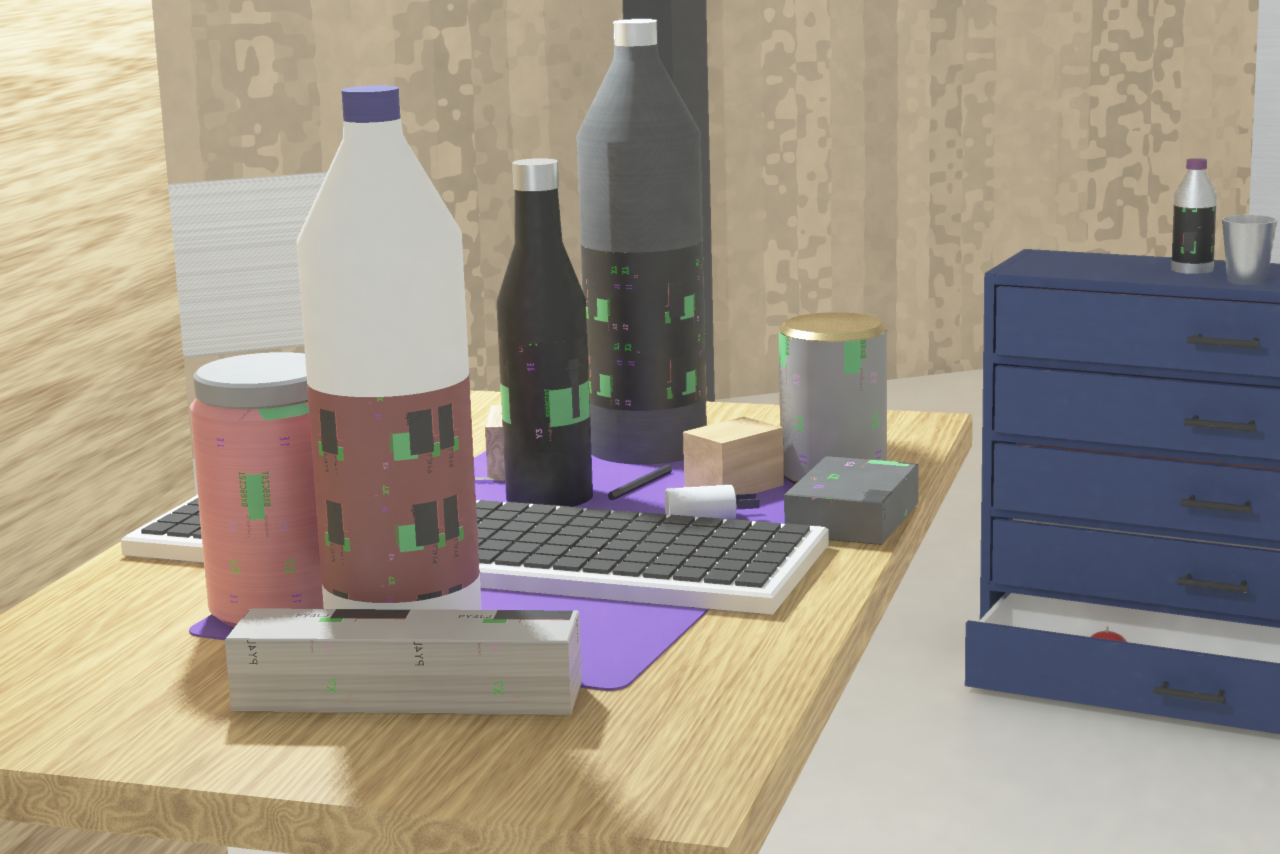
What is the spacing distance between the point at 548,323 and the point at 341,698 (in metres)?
0.374

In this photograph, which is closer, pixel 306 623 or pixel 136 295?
pixel 306 623

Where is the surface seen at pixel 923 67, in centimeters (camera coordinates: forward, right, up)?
(499.2, 66.8, 84.7)

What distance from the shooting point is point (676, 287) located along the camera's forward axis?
1498 millimetres

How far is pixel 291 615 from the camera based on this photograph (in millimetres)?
1126

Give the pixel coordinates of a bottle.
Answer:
(388,375)

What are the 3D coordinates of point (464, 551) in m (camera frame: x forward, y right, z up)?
(1.159, -0.096, -0.068)

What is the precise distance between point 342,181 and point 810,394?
44.0cm

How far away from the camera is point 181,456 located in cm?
184.5

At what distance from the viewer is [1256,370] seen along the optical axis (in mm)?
3063

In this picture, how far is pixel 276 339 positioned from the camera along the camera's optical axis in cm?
297.6

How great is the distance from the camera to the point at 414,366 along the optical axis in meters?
1.113

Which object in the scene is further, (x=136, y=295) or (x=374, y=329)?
(x=136, y=295)

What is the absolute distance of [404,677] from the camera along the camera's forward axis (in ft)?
3.583

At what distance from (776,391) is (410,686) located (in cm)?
401.4

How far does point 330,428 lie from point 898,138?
13.200 ft

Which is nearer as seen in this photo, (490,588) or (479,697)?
(479,697)

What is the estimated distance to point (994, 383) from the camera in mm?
3271
